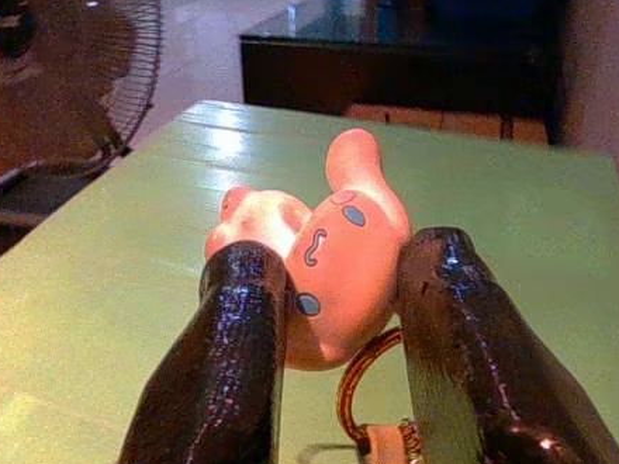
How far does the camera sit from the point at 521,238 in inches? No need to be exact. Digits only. 17
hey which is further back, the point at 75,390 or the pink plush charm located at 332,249 point at 75,390
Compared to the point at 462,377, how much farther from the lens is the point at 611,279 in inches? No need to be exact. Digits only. 13
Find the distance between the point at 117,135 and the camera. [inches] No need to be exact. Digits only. 35
